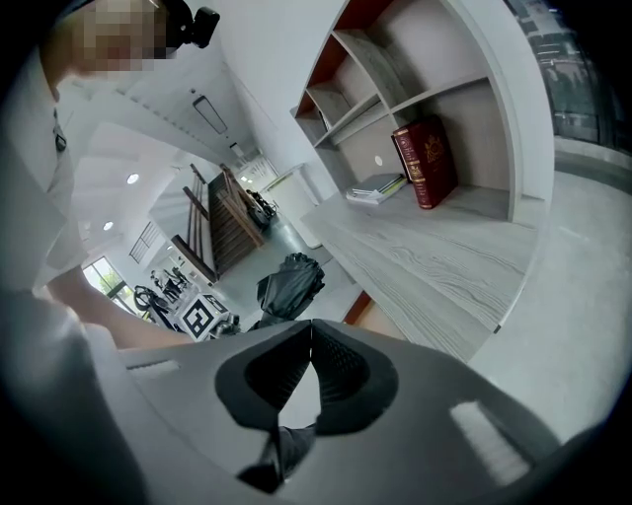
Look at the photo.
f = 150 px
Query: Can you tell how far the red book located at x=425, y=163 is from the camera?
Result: 28.5 centimetres or so.
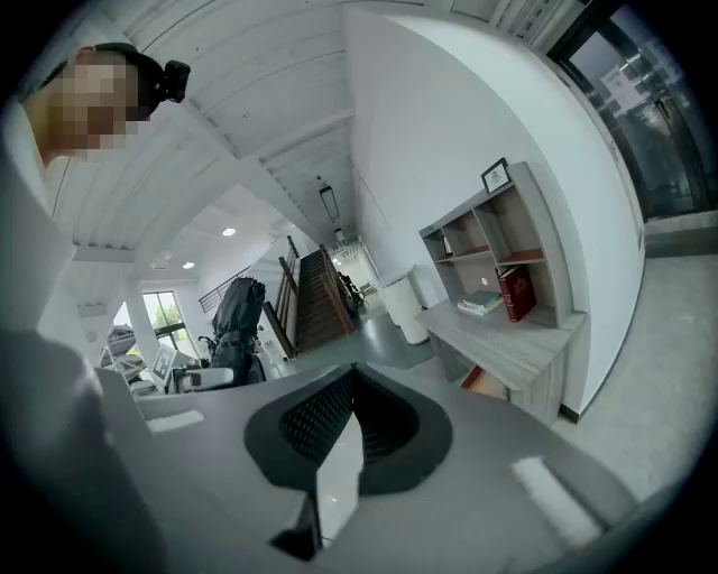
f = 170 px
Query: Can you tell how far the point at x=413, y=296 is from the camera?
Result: 170.1 centimetres or so.
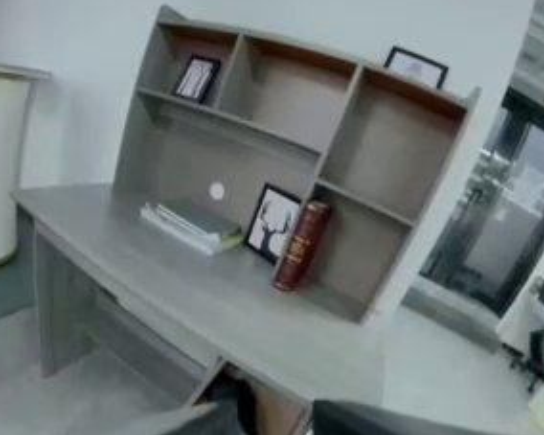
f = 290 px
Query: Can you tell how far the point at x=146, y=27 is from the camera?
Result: 94.6 centimetres or so.
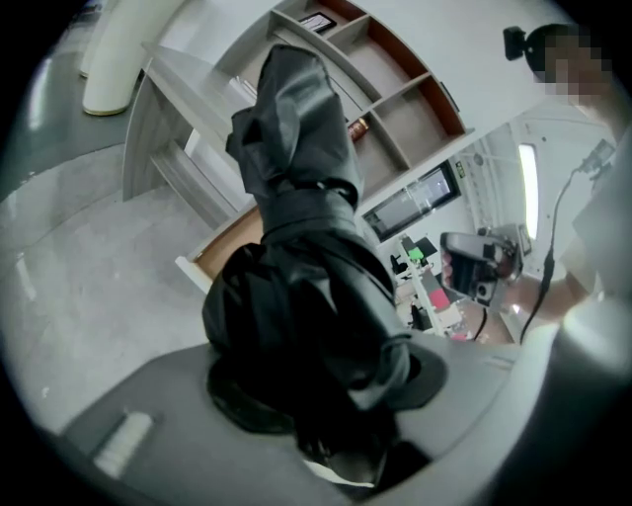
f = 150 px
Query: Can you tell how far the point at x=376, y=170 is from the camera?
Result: 58.2 centimetres or so.
